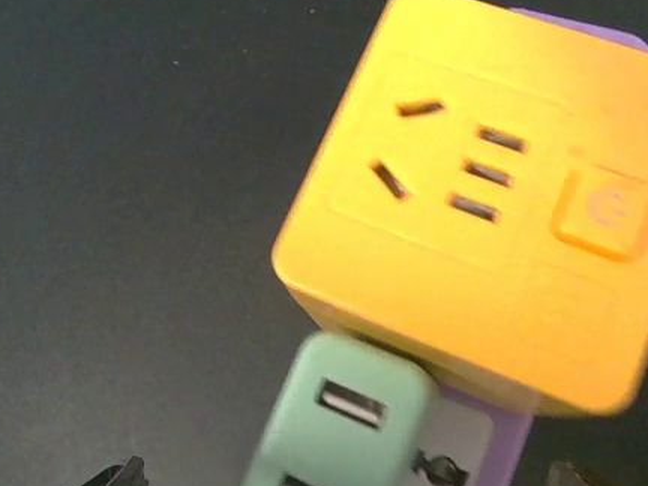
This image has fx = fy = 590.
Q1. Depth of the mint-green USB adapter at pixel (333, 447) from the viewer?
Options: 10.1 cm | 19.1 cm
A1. 10.1 cm

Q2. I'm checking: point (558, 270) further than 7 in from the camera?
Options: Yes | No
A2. No

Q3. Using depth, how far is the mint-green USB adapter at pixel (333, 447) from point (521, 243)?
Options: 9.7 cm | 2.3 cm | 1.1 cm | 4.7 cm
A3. 4.7 cm

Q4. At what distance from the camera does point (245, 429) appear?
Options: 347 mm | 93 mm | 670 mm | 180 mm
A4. 180 mm

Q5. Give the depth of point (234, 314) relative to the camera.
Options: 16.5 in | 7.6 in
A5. 7.6 in

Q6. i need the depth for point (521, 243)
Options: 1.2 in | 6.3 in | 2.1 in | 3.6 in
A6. 3.6 in

